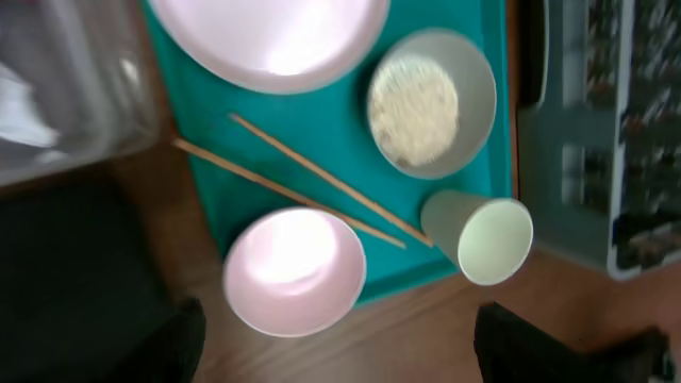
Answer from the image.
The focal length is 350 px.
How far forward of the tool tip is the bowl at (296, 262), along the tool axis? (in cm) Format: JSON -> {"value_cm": 20.1}
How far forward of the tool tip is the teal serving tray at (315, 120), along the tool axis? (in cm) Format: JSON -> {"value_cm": 23.7}
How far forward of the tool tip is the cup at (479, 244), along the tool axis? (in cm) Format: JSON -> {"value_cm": 19.2}
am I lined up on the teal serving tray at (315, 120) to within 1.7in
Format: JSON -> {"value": true}
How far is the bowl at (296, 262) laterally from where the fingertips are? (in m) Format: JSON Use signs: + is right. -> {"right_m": -0.043}
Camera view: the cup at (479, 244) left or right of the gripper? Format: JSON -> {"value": "right"}
